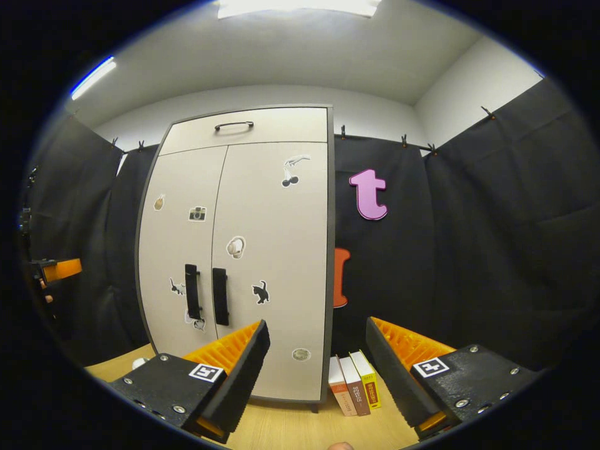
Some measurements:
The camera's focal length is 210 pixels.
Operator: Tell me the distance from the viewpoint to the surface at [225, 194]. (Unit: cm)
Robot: Its depth is about 44.4 centimetres.
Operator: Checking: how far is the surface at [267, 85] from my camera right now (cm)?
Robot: Somewhere near 185.1 centimetres.
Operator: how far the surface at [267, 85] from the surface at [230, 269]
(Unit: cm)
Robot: It comes to 250.4 centimetres.
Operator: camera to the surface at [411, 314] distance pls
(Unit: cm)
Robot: It's roughly 76.4 centimetres from the lens.
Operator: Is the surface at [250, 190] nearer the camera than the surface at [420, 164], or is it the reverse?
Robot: It's the surface at [250, 190].
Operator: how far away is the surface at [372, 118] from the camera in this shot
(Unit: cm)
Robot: Depth: 182.1 centimetres.
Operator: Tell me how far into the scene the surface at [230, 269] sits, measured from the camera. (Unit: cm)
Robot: The camera is 41.0 centimetres from the surface at [230, 269].
